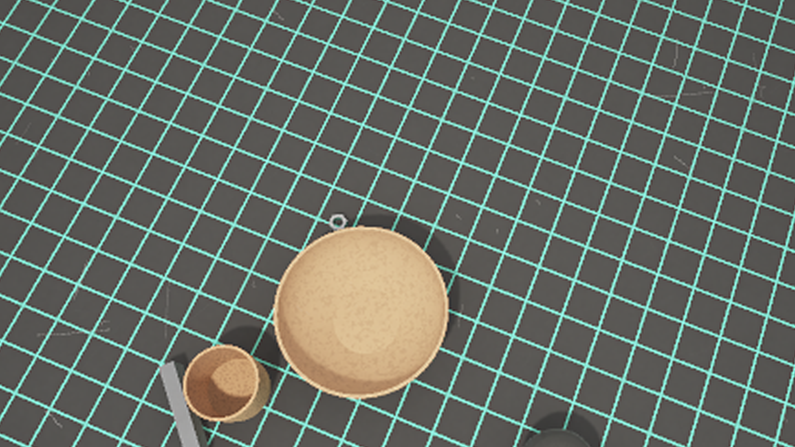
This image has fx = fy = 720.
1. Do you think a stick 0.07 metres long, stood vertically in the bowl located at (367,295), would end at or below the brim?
no
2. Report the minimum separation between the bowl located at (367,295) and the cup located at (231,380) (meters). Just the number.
0.02
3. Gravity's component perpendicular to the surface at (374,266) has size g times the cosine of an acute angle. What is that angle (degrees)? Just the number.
36
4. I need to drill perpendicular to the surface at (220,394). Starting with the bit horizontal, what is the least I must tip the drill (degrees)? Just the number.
89
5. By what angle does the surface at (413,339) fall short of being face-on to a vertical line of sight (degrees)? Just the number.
35
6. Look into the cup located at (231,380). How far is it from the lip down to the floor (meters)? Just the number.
0.04
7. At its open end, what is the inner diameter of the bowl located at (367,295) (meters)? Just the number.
0.12
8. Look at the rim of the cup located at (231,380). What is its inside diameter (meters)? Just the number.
0.05
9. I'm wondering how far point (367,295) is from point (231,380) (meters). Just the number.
0.12
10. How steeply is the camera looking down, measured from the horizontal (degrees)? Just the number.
71
